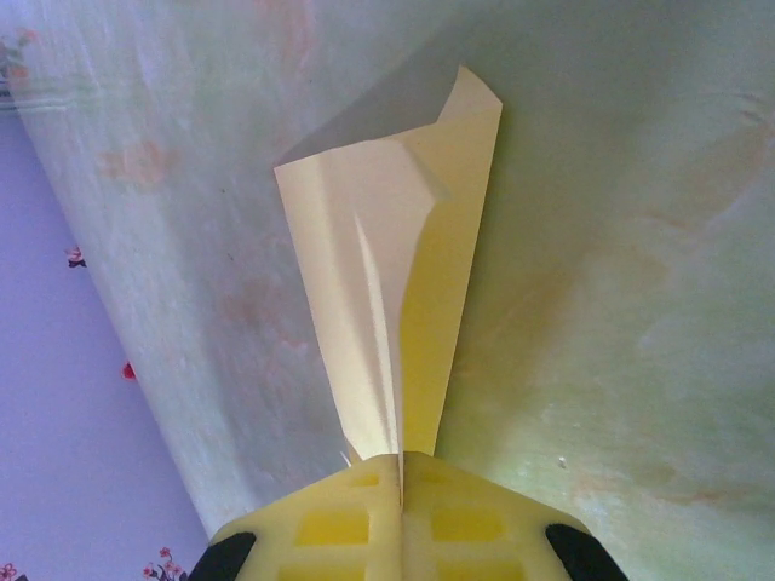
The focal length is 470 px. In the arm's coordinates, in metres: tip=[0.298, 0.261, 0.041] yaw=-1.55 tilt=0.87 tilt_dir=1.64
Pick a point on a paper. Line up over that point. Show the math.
Paper: at (383, 212)
Where the gripper would land: (493, 410)
Error right in the image: about -0.025 m
Error up in the image: about 0.045 m
Image right, in the arm's axes = (cos(yaw), sin(yaw)) = (cos(-1.55), sin(-1.55)) = (0.021, -1.000)
Image up, in the arm's axes = (-sin(yaw), cos(yaw)) = (1.000, 0.021)
Move = error right * image right + error up * image up = -0.025 * (0.021, -1.000) + 0.045 * (1.000, 0.021) = (0.044, 0.026) m
Goal = tip + move = (0.298, 0.261) + (0.044, 0.026) = (0.342, 0.287) m
Distance to move = sqrt(0.044^2 + 0.026^2) = 0.051 m
Lined up already (within 0.02 m)? 0.051 >= 0.02, so no
